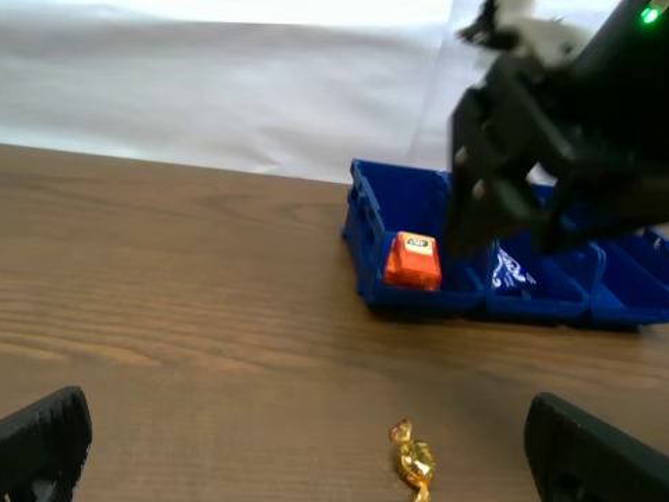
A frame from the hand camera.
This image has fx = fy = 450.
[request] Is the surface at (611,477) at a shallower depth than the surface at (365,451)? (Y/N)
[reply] Y
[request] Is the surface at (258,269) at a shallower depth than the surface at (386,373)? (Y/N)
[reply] N
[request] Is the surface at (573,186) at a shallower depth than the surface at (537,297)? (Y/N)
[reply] Y
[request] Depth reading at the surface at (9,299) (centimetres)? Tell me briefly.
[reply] Its depth is about 32.5 cm.
